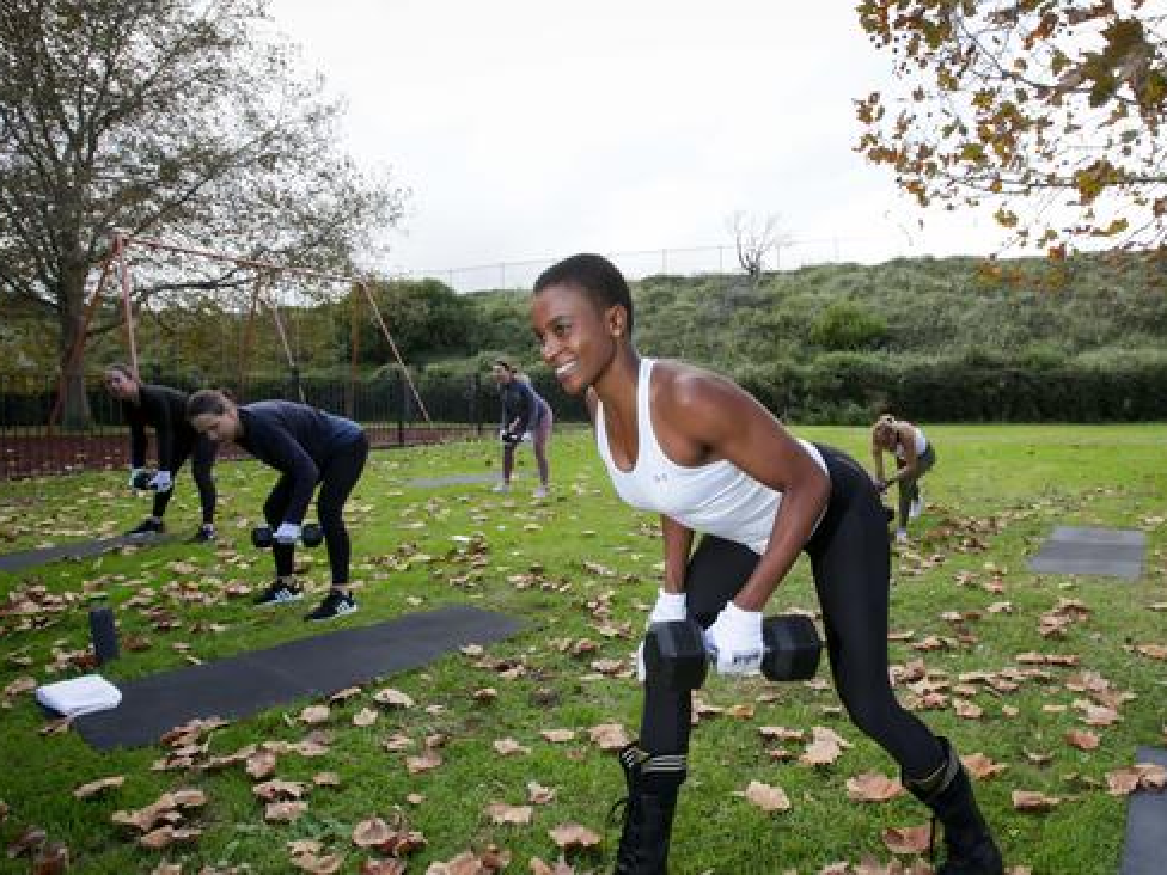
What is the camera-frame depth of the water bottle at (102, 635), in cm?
508.6
